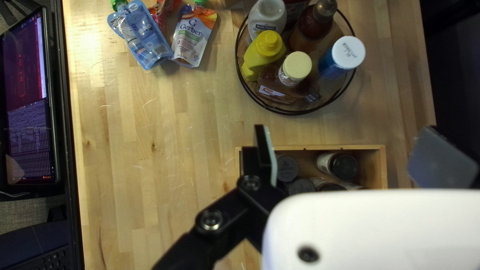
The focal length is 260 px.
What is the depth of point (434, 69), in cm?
74.5
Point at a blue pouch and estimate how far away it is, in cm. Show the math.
Location: (132, 23)
Edges: (128, 45), (155, 23)
Span in pixels = √((155 − 128)² + (45 − 23)²) = 35 px
True span ≈ 7.1 cm
Depth = focal length × true span / span in pixels = 260 × 7.1 / 35 = 52.7 cm
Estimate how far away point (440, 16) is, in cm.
69.9
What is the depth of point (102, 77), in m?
0.551
